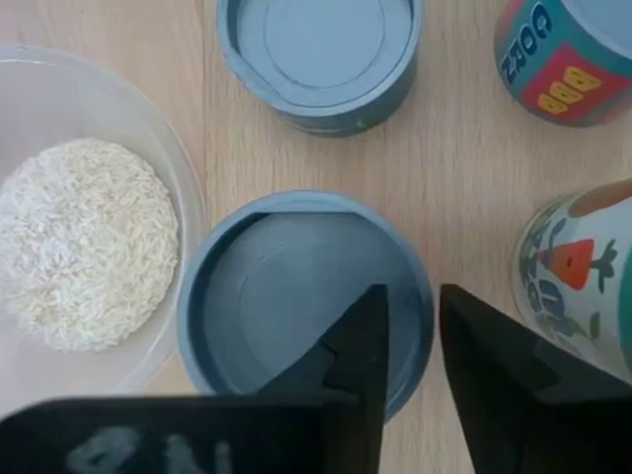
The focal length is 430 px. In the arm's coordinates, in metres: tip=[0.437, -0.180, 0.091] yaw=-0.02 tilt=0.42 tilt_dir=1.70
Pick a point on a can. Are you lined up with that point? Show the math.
Can: at (303, 306)
Spot straight below the gripper: (416, 309)
Error right in the image ≈ -0.029 m
Error up in the image ≈ 0.000 m
Image right, in the arm's axes = (cos(yaw), sin(yaw)) = (cos(-0.02), sin(-0.02)) = (1.000, -0.020)
Image up, in the arm's axes = (-sin(yaw), cos(yaw)) = (0.020, 1.000)
Move = error right * image right + error up * image up = -0.029 * (1.000, -0.020) + 0.000 * (0.020, 1.000) = (-0.029, 0.001) m
Goal = tip + move = (0.437, -0.180) + (-0.029, 0.001) = (0.408, -0.179) m
Length of the move = sqrt((-0.029)^2 + 0.001^2) = 0.029 m
Lined up (within 0.02 m)? 0.029 >= 0.02, so no
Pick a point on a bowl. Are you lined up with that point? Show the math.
Bowl: at (73, 250)
Spot straight below the gripper: (416, 309)
Error right in the image ≈ -0.159 m
Error up in the image ≈ 0.017 m
Image right, in the arm's axes = (cos(yaw), sin(yaw)) = (cos(-0.02), sin(-0.02)) = (1.000, -0.020)
Image up, in the arm's axes = (-sin(yaw), cos(yaw)) = (0.020, 1.000)
Move = error right * image right + error up * image up = -0.159 * (1.000, -0.020) + 0.017 * (0.020, 1.000) = (-0.159, 0.020) m
Goal = tip + move = (0.437, -0.180) + (-0.159, 0.020) = (0.278, -0.160) m
Length of the move = sqrt((-0.159)^2 + 0.020^2) = 0.160 m
Lined up (within 0.02 m)? 0.160 >= 0.02, so no
